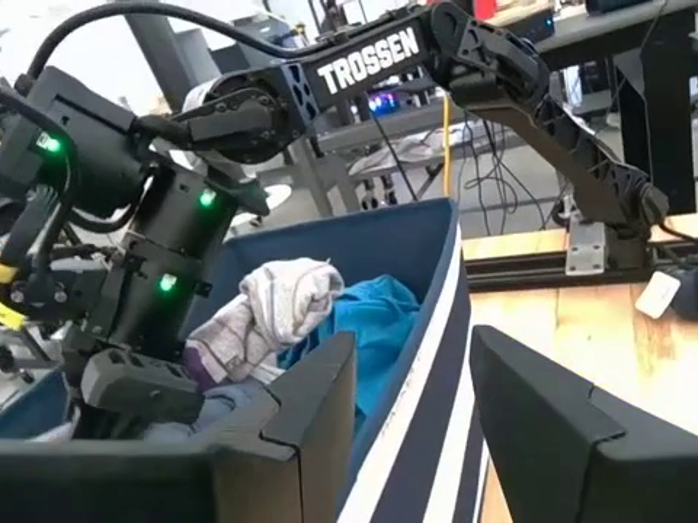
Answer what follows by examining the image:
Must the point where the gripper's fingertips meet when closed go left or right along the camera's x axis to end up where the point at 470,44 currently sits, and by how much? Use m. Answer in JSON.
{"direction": "right", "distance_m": 0.088}

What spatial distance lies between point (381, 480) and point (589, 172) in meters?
0.463

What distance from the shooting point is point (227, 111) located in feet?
0.960

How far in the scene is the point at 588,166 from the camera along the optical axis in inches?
20.68

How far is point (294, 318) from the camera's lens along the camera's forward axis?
0.332 m

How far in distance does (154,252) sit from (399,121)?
2.432m

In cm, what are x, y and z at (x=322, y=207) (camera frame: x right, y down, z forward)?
(-16.2, -33.9, 295.6)

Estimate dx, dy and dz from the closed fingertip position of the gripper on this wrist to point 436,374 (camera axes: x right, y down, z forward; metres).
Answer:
(0.037, 0.048, 0.174)

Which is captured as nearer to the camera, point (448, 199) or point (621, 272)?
point (448, 199)

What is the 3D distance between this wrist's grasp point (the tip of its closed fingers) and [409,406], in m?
0.137

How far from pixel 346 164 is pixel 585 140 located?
2389 mm

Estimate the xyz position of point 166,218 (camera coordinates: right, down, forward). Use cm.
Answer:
(-11.0, -2.6, 29.3)

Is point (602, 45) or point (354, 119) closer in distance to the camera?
point (602, 45)

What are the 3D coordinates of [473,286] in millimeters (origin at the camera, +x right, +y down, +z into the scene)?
(195, 40, 725)

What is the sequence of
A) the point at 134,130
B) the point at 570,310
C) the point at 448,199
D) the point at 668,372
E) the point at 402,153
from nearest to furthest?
the point at 134,130 → the point at 448,199 → the point at 668,372 → the point at 570,310 → the point at 402,153

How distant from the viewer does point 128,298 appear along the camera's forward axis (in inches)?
11.17

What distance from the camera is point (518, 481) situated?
0.079 m

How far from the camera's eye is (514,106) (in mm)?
440

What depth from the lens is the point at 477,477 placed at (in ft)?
1.317

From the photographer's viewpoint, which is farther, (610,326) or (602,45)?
(602,45)

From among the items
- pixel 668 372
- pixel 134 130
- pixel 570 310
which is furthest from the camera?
pixel 570 310

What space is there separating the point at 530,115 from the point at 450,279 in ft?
0.774

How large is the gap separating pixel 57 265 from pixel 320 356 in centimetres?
24.0

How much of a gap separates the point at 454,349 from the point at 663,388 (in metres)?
0.282

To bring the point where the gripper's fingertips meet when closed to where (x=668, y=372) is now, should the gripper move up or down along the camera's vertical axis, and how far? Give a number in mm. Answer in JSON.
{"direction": "down", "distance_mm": 96}

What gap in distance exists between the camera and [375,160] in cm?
286.4

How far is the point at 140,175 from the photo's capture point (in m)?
0.282
